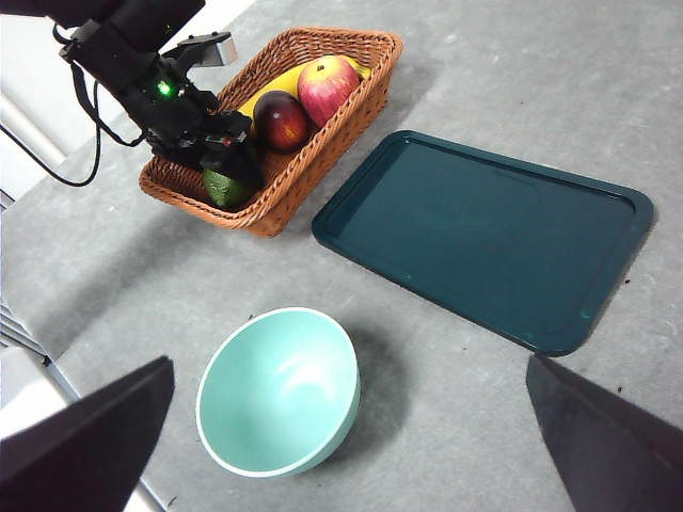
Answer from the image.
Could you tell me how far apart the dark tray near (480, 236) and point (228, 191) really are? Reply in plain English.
Estimated: 25.7 cm.
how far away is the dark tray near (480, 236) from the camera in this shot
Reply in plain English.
Estimated at 41.8 cm.
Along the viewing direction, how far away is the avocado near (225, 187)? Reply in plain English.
I'd estimate 49.2 cm.
